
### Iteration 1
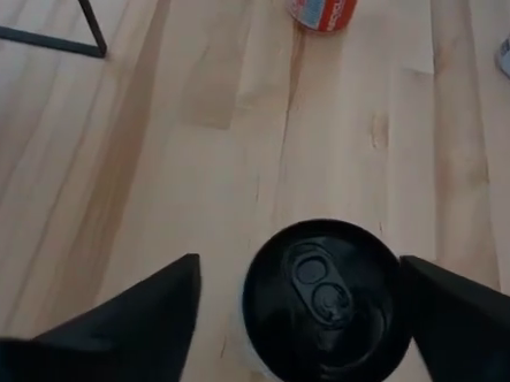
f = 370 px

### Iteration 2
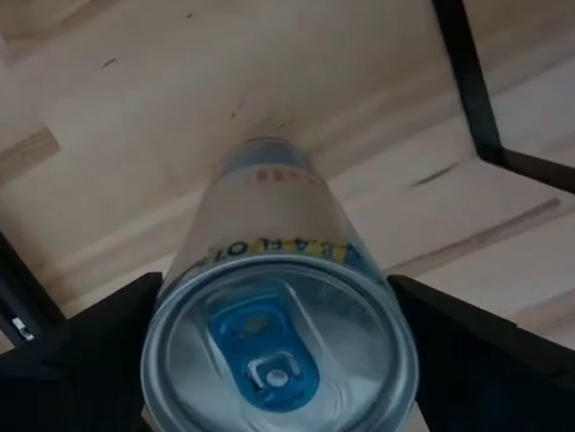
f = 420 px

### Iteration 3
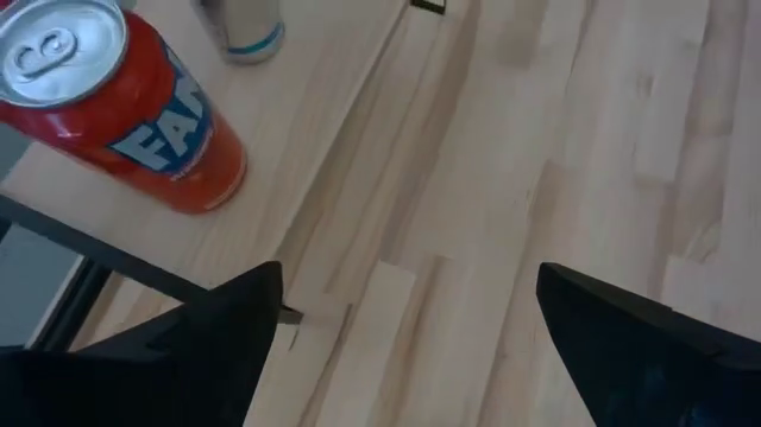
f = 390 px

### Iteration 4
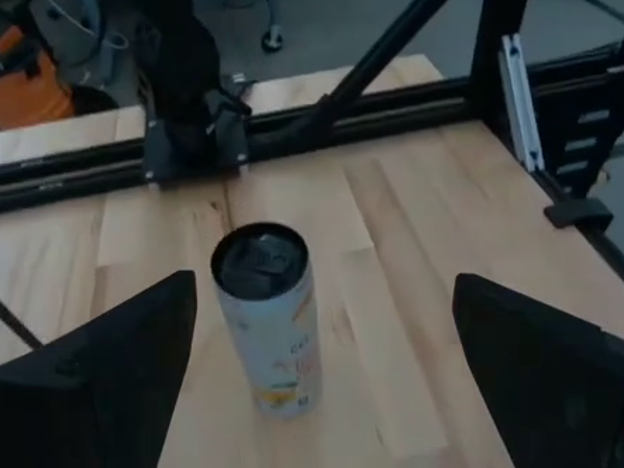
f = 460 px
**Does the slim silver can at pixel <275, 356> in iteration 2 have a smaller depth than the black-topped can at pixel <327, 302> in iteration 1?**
yes

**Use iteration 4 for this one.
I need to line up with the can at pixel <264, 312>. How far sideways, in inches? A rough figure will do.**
1 to the left

